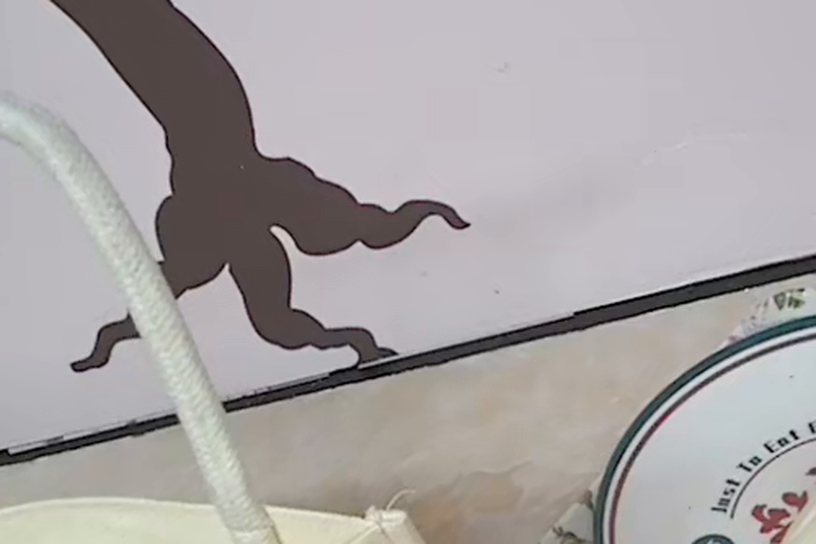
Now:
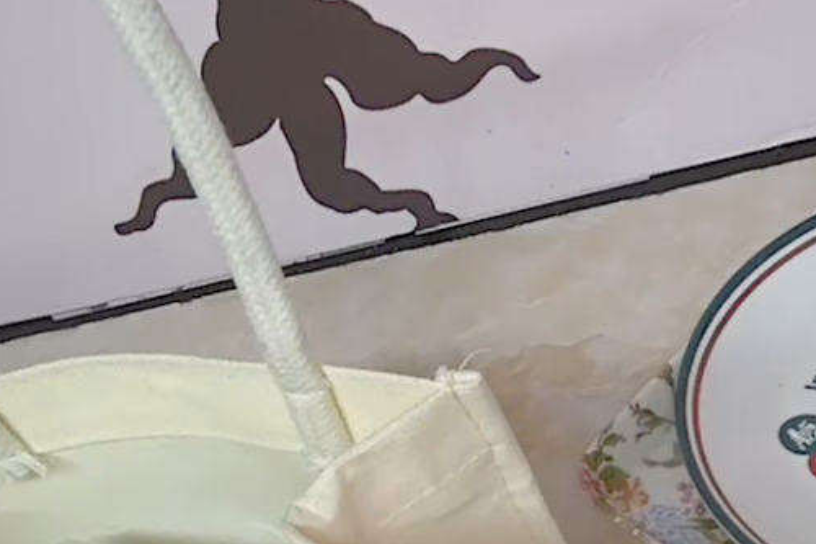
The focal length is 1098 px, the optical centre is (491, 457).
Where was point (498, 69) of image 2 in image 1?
[432, 218]
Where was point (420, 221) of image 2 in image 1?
[361, 356]
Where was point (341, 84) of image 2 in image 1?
[286, 232]
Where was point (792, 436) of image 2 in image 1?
out of view
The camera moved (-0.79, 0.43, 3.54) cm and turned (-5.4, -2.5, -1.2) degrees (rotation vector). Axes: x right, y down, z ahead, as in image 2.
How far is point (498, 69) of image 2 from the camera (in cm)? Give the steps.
Match in image 1: (432, 218)
Lens distortion: small, but non-square pixels can throw off triangulation
Depth by eye ≈ 54.6 cm
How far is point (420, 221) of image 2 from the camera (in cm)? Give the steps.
Match in image 1: (361, 356)
Lens distortion: small, but non-square pixels can throw off triangulation
Depth by eye ≈ 60.0 cm
